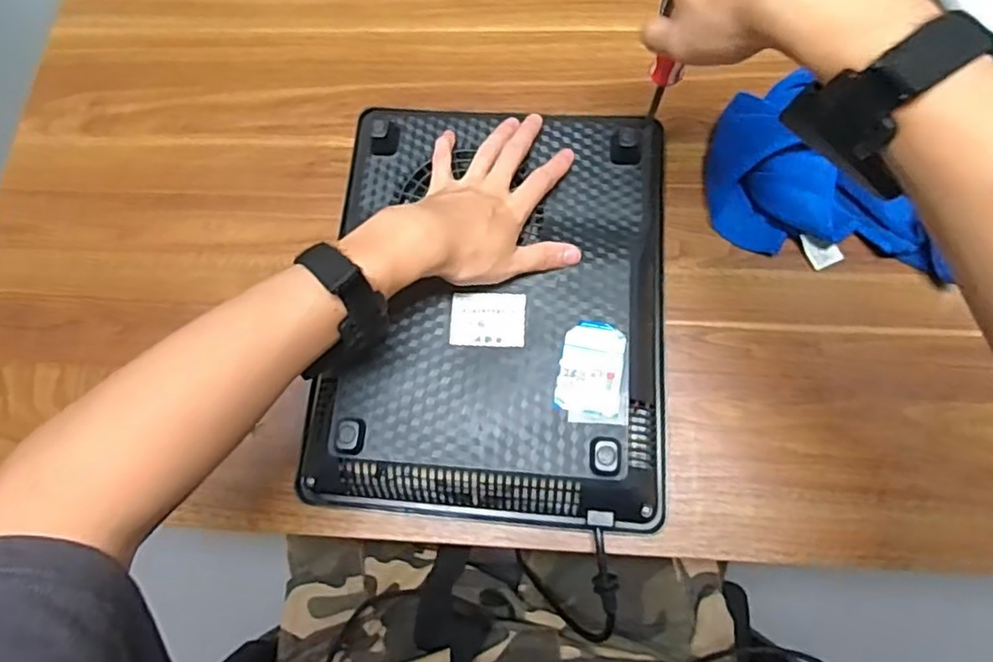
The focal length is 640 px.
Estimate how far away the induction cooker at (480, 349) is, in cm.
49.4
